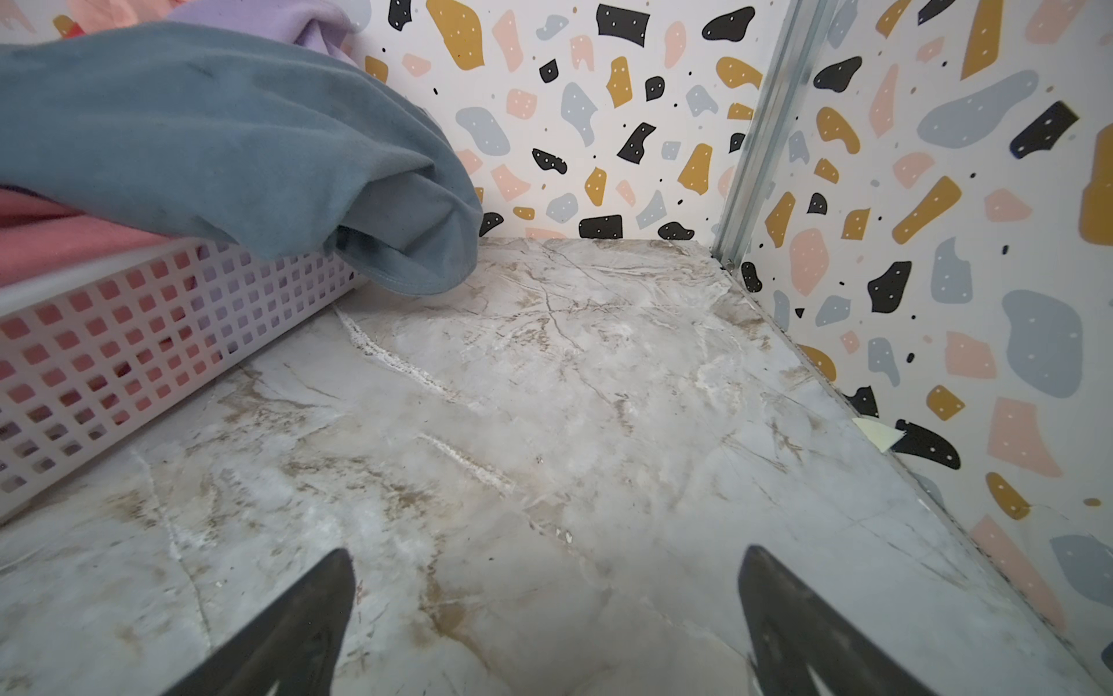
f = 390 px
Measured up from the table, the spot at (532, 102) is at 0.13 m.
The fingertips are 0.10 m off the table.
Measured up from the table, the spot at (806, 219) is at 0.06 m.
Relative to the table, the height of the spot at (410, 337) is 0.00 m.
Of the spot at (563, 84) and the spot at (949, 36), the spot at (563, 84) is lower.
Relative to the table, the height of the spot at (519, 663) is 0.00 m.
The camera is 0.19 m above the table.
